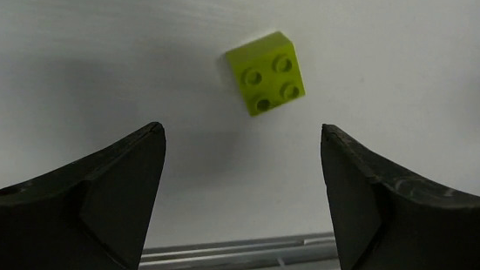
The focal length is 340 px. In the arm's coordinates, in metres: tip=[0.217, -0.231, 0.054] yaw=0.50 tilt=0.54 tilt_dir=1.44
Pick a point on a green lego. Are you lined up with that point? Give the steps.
Green lego: at (265, 67)
Spot straight below the gripper: (217, 89)
Error right in the image ≈ 0.019 m
Error up in the image ≈ 0.018 m
Image right, in the arm's axes = (cos(yaw), sin(yaw)) = (cos(0.50), sin(0.50)) = (0.878, 0.479)
Image up, in the arm's axes = (-sin(yaw), cos(yaw)) = (-0.479, 0.878)
Move = error right · image right + error up · image up = 0.019 · (0.878, 0.479) + 0.018 · (-0.479, 0.878) = (0.008, 0.025) m
New position = tip + move = (0.217, -0.231) + (0.008, 0.025) = (0.225, -0.206) m
Length of the move = √(0.008² + 0.025²) = 0.026 m
Lined up (within 0.02 m)? 0.026 ≥ 0.02, so no
